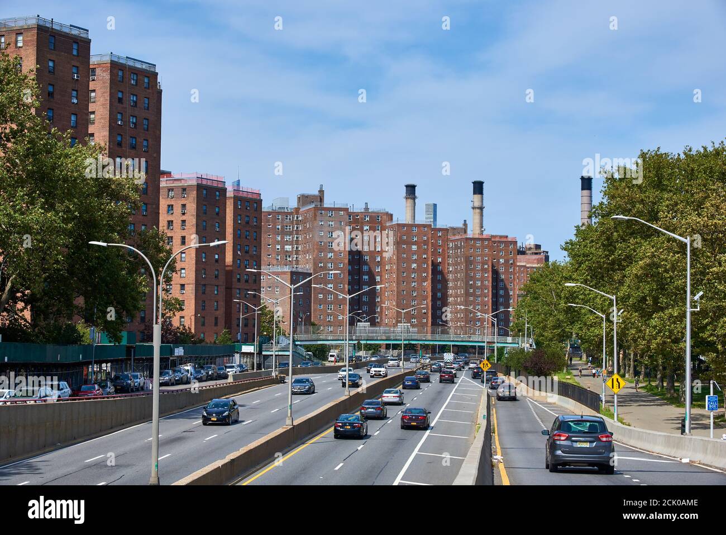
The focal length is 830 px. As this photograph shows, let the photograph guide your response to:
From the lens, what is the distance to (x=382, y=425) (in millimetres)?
48156

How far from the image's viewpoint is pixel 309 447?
36000mm

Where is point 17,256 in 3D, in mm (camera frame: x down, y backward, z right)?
(-583, -45844, -18981)

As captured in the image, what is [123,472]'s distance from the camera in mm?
28359

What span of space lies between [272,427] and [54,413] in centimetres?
1184

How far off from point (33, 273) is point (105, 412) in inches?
397

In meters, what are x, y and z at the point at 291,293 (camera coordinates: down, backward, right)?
(1.36, -44.12, -3.77)

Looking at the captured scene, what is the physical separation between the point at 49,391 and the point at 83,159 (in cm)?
1728

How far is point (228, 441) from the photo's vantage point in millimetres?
38312

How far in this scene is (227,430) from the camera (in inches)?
1718

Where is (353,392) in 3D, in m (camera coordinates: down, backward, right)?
(9.52, -63.50, -0.70)

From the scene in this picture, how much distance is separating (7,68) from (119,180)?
13.2 m

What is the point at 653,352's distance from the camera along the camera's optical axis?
2084 inches

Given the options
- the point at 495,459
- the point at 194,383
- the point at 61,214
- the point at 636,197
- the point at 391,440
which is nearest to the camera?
the point at 495,459

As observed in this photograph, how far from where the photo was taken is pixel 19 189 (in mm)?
46250

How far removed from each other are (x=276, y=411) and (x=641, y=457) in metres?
27.7

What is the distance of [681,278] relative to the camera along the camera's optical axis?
44.3 metres

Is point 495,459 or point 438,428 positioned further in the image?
point 438,428

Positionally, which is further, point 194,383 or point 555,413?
point 194,383

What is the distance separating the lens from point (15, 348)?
4950 cm

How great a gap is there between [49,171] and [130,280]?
35.5 ft

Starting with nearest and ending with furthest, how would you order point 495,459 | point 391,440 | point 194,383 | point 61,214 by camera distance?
point 495,459 < point 391,440 < point 61,214 < point 194,383
